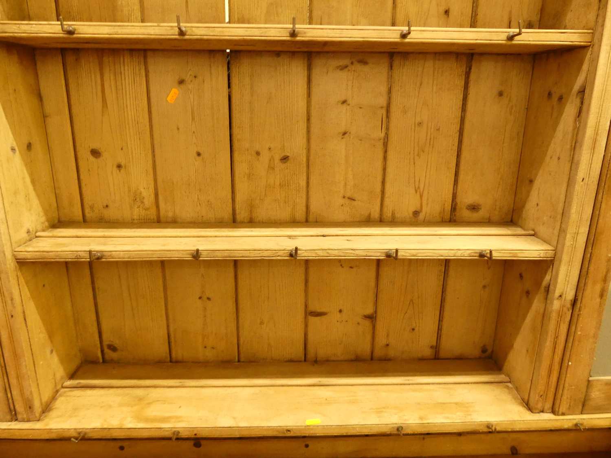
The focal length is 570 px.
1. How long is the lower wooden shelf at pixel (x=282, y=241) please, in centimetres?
Roughly 115.0 cm.
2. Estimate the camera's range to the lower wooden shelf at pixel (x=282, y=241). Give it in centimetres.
Roughly 123.0 cm.
